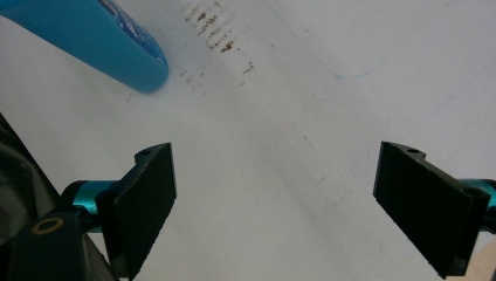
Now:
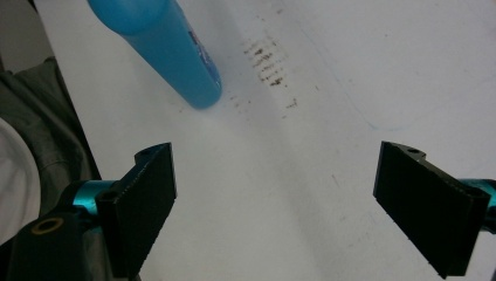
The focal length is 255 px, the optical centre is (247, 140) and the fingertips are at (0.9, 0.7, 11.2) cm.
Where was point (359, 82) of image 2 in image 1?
[316, 30]
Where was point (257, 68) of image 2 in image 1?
[204, 35]
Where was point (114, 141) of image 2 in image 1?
[61, 147]
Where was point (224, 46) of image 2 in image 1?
[161, 17]
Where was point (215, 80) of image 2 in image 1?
[158, 57]
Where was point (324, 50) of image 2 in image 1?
[273, 2]
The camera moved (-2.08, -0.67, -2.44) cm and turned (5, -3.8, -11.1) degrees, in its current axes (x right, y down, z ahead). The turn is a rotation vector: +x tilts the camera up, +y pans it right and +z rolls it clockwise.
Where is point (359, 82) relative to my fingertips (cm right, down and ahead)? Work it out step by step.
In image 1: (316, 30)
Lens distortion: small
Without the rotation = (316, 30) rotated by (-5, 3.8, 11.1) degrees = (350, 70)
Parallax in y = 70 − 82 = -12 px
Pixels from centre = 70 − 140 = -70 px
Depth = (focal length × move down − pixels from centre × move ahead) ÷ parallax = (255 × (-0.67) − (-70) × (-2.44)) ÷ (-12) = (-170.85 − 170.8) ÷ (-12) = -341.65 ÷ (-12) = 28.5 cm
Right of the camera = (x − centre x) × depth ÷ focal length = (359 − 247) × 28.5 ÷ 255 = 12.5 cm
Down from the camera = (y − centre y) × depth ÷ focal length = (82 − 140) × 28.5 ÷ 255 = -6.5 cm
Offset = (right, down, depth) − fingertips = (12.5, -6.5, 28.5) − (0.9, 0.7, 11.2) = (11.6, -7.2, 17.3) cm
Between the fingers? no
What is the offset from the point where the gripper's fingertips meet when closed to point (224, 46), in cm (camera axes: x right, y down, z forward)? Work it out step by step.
In image 1: (161, 17)
Lens distortion: small
Without the rotation = (161, 17) rotated by (-5, 3.8, 11.1) degrees = (204, 33)
Parallax in x = 204 − 224 = -20 px
Pixels from centre = 204 − 247 = -43 px
Depth = (focal length × move right − pixels from centre × move ahead) ÷ parallax = (255 × (-2.08) − (-43) × (-2.44)) ÷ (-20) = (-530.4 − 104.92) ÷ (-20) = -635.32 ÷ (-20) = 31.8 cm
Right of the camera ≈ -3.0 cm
Down from the camera ≈ -11.8 cm
Offset = (right, down, depth) − fingertips = (-3.0, -11.8, 31.8) − (0.9, 0.7, 11.2) = (-3.9, -12.5, 20.6) cm
Between the fingers? no
